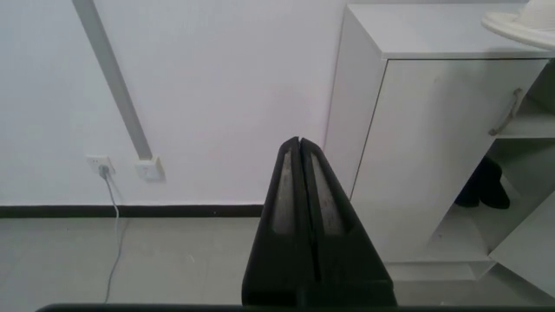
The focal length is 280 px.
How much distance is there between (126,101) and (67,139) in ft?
0.808

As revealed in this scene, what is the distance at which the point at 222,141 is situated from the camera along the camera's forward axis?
0.781 metres

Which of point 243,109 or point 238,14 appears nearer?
point 238,14

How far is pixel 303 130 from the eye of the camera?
756 mm

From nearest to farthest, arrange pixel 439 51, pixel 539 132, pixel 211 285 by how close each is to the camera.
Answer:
pixel 439 51
pixel 539 132
pixel 211 285

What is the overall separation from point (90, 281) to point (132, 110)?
55.2 cm

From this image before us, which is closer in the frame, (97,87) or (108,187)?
(97,87)

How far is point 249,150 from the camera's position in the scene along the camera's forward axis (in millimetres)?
805

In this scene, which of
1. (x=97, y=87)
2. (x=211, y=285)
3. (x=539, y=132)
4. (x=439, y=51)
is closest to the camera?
(x=439, y=51)

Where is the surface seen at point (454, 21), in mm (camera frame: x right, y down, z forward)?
(283, -220, 446)

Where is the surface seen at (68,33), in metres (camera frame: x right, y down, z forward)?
(-0.429, -0.263, 0.586)

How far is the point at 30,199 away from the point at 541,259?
148.2 centimetres

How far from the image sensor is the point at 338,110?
0.602 metres

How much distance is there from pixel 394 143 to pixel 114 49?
59.7 centimetres

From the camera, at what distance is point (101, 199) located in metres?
0.947

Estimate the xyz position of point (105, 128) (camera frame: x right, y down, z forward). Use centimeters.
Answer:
(-45.1, -8.3, 75.0)

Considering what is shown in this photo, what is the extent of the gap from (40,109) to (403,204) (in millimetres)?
888

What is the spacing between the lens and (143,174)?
33.02 inches

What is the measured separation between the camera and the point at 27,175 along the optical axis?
87.0 cm

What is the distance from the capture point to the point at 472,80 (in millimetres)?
389

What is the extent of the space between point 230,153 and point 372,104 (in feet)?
1.604

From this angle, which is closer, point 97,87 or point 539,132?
point 539,132

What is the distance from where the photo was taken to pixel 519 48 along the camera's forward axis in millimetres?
369
